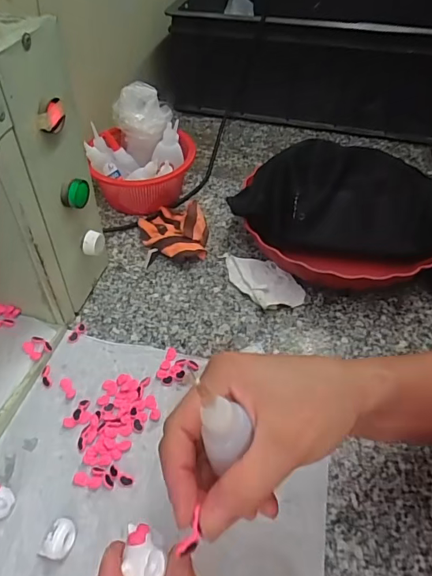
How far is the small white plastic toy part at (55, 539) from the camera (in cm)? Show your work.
Endpoints: (69, 518), (50, 560)
Physical size ≈ 3.4 cm
Size in the image = sqrt((69 - 50)^2 + (560 - 518)^2) = 46 px
Focal length ≈ 450 px
Depth = focal length * physical size / size in the image = 450 * 3.4 / 46 = 33.3 cm
